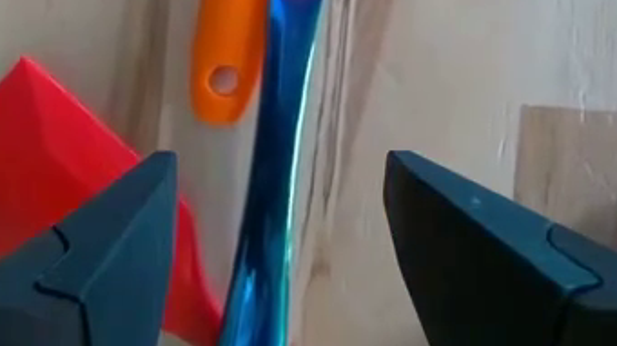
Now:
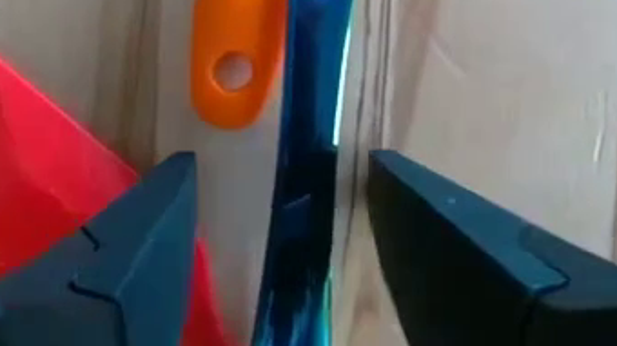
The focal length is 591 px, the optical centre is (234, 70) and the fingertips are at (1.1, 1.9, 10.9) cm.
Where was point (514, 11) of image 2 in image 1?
[441, 41]
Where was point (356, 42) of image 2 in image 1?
[319, 60]
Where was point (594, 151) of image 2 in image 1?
[498, 151]
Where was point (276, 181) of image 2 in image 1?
[251, 169]
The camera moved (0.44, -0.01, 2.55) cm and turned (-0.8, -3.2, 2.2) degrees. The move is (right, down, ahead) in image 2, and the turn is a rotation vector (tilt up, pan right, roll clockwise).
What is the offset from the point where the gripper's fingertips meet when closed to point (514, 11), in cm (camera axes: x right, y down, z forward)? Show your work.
In image 1: (441, 41)
Lens distortion: small
With the camera's turn undone = (441, 41) rotated by (0.8, 3.2, -2.2) degrees = (478, 23)
Shift in x = 478 - 514 = -36 px
Pixels from centre = 478 - 234 = 244 px
Depth = (focal length * move right - pixels from centre * move ahead) / shift = (591 * 0.44 - 244 * 2.55) / (-36) = (260.04 - 622.2) / (-36) = -362.16 / (-36) = 10.1 cm
Right of the camera = (x - centre x) * depth / focal length = (514 - 234) * 10.1 / 591 = 4.8 cm
Down from the camera = (y - centre y) * depth / focal length = (11 - 70) * 10.1 / 591 = -1.0 cm
Offset = (right, down, depth) - fingertips = (4.8, -1.0, 10.1) - (1.1, 1.9, 10.9) = (3.7, -2.9, -0.8) cm
Between the fingers? no
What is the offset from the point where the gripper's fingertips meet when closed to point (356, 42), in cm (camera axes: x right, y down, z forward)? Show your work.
In image 1: (319, 60)
Lens distortion: small
With the camera's turn undone = (319, 60) rotated by (0.8, 3.2, -2.2) degrees = (352, 48)
Shift in y = 48 - 42 = 6 px, too small to triangulate
Estimated depth: about 9.3 cm
Right of the camera = (x - centre x) * depth / focal length = (356 - 234) * 9.3 / 591 = 1.9 cm
Down from the camera = (y - centre y) * depth / focal length = (42 - 70) * 9.3 / 591 = -0.4 cm
Offset = (right, down, depth) - fingertips = (1.9, -0.4, 9.3) - (1.1, 1.9, 10.9) = (0.8, -2.3, -1.6) cm
Between the fingers? no
